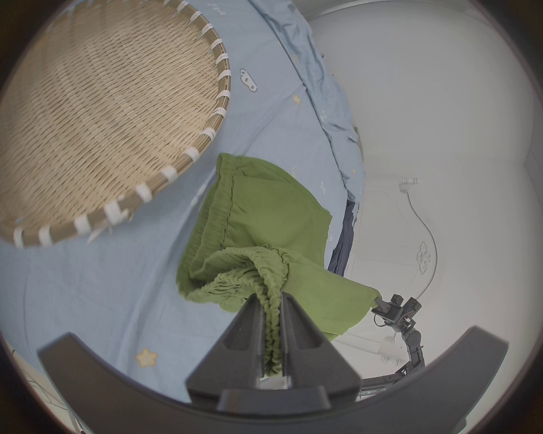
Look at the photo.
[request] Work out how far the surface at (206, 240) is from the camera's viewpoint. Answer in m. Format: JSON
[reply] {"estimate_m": 0.166}
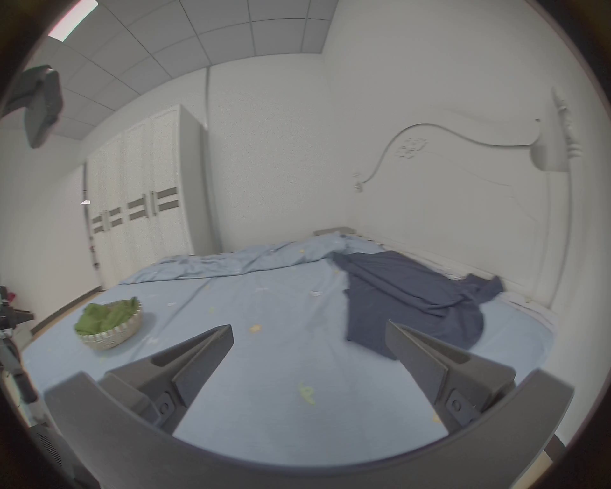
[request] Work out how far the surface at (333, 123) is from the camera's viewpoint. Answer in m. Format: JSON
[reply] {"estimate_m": 1.702}
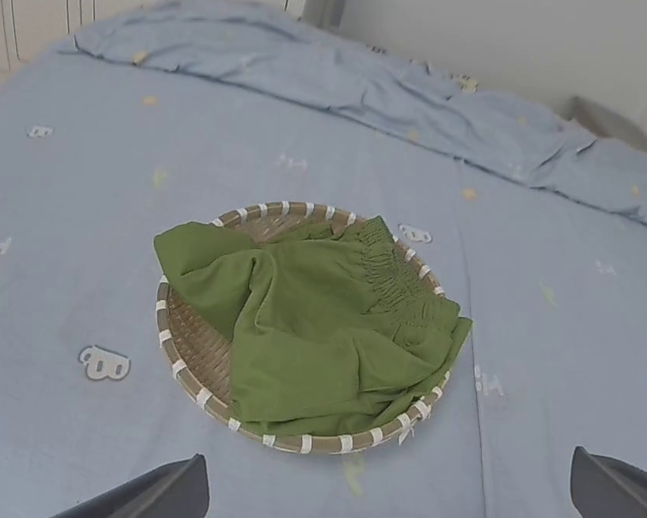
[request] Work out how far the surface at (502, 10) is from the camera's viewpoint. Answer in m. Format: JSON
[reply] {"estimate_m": 1.411}
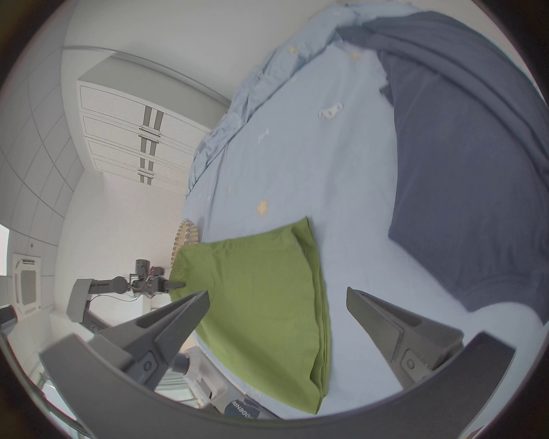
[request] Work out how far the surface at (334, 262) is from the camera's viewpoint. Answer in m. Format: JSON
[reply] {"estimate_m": 0.175}
